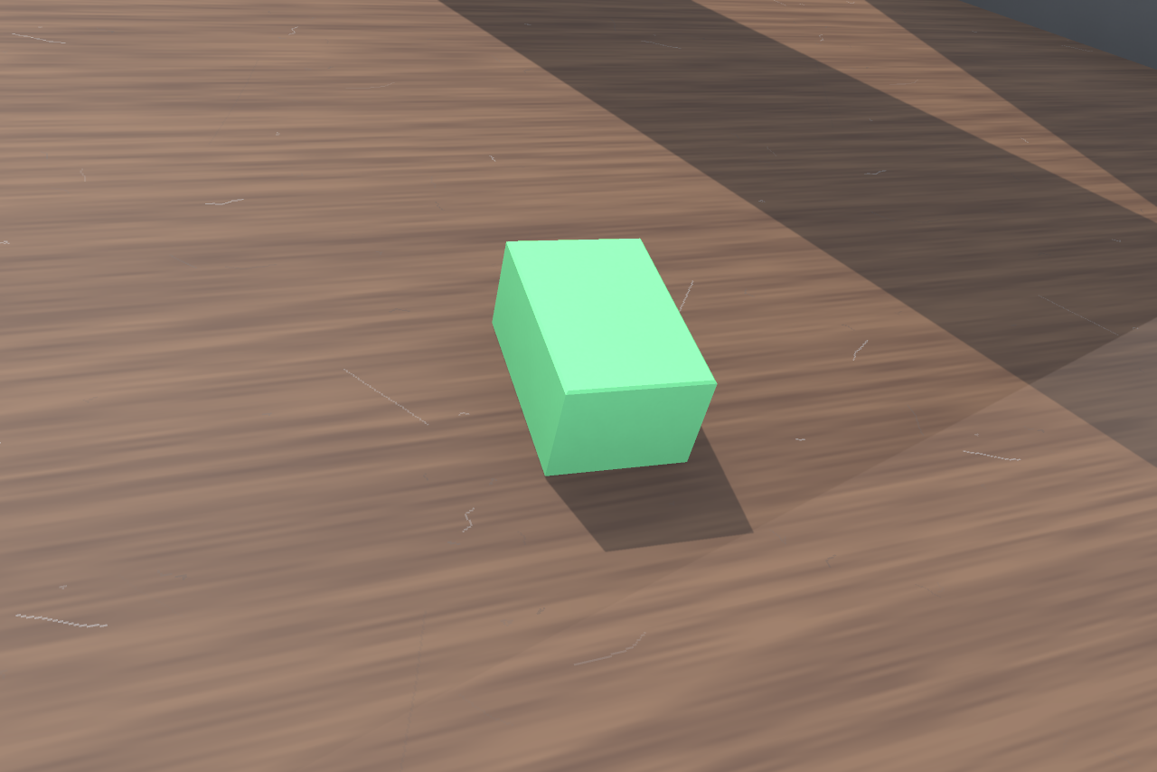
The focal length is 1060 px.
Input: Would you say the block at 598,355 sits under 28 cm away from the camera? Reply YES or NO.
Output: YES
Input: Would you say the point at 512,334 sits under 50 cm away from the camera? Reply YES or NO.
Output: YES
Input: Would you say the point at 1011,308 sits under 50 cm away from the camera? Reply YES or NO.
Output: YES
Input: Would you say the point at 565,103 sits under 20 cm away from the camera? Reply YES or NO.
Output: NO
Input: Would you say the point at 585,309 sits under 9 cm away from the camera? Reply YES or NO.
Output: NO
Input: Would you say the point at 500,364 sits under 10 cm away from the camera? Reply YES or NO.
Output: NO
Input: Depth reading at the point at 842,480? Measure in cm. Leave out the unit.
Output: 22.0
